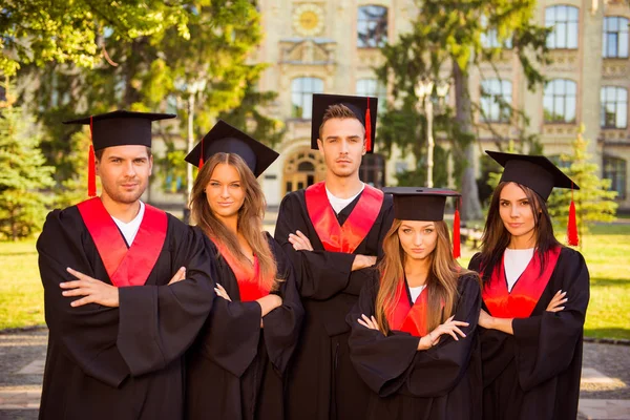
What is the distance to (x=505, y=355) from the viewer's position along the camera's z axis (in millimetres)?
4660

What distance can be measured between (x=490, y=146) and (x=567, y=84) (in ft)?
16.8

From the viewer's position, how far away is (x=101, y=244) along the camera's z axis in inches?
164

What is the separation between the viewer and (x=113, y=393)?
13.4 feet

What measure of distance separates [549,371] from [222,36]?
19403 mm

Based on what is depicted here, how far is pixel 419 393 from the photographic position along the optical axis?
14.2 feet

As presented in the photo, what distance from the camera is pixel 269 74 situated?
130 ft

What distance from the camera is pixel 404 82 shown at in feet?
90.9

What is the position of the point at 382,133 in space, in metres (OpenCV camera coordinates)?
(2.29, -2.58, 27.17)

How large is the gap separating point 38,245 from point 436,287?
2.16 metres

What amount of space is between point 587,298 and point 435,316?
3.01 feet

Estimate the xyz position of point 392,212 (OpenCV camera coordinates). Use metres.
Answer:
(0.51, 0.02, 5.25)

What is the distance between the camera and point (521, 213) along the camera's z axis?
4.76 meters

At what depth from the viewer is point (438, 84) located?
2680cm

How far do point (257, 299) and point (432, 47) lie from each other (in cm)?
2444

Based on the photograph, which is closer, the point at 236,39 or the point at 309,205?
the point at 309,205

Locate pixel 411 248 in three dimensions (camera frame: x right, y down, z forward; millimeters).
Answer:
(545, 217, 4547)

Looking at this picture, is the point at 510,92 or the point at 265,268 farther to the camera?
the point at 510,92

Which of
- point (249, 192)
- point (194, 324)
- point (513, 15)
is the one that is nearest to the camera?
point (194, 324)

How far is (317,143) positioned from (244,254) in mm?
1092

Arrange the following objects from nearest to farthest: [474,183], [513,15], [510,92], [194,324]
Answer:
[194,324], [513,15], [474,183], [510,92]

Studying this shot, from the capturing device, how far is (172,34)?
73.8 ft

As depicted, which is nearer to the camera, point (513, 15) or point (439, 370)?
point (439, 370)
